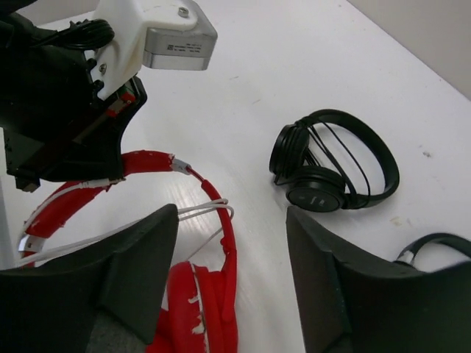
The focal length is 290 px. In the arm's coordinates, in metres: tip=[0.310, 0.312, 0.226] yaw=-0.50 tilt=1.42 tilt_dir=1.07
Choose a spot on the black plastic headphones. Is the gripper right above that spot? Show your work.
Black plastic headphones: at (316, 189)
Spot straight below the gripper: (233, 263)
Error right in the image ≈ 0.092 m
Error up in the image ≈ 0.096 m
Image right, in the arm's axes = (cos(yaw), sin(yaw)) = (cos(-0.50), sin(-0.50)) = (0.878, -0.479)
Image up, in the arm's axes = (-sin(yaw), cos(yaw)) = (0.479, 0.878)
Move = error right × image right + error up × image up = 0.092 × (0.878, -0.479) + 0.096 × (0.479, 0.878) = (0.127, 0.040) m
New position = tip + move = (0.310, 0.312) + (0.127, 0.040) = (0.437, 0.352) m
Distance to move = √(0.127² + 0.040²) = 0.133 m
Lined up (within 0.02 m)? 0.133 ≥ 0.02, so no
